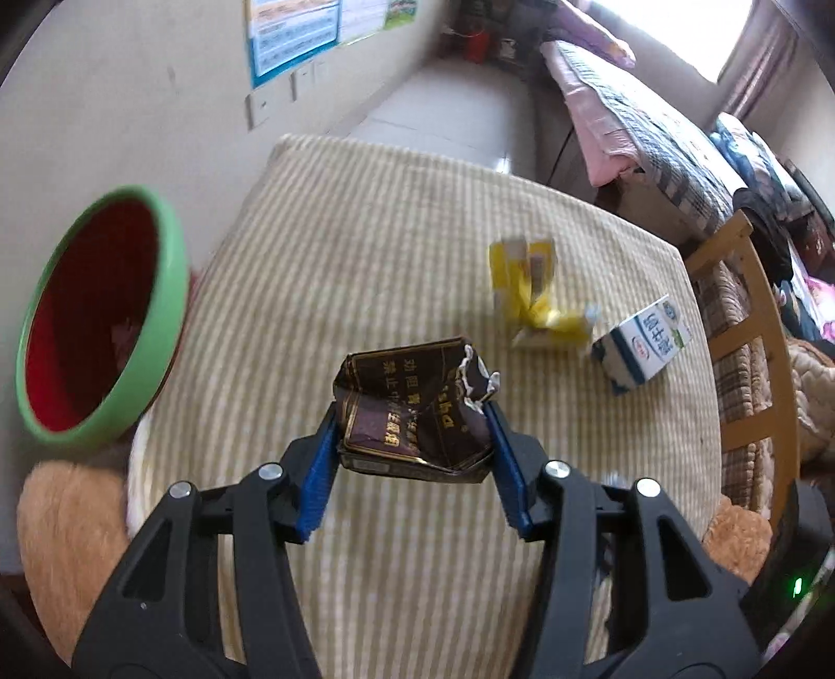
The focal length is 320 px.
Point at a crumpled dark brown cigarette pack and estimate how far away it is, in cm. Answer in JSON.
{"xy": [413, 413], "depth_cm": 10.3}
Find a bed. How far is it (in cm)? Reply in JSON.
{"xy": [642, 120], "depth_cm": 51.9}
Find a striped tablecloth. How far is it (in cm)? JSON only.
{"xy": [366, 251], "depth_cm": 24.5}
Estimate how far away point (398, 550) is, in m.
0.158
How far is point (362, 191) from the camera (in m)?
0.273
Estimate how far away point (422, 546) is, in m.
0.161
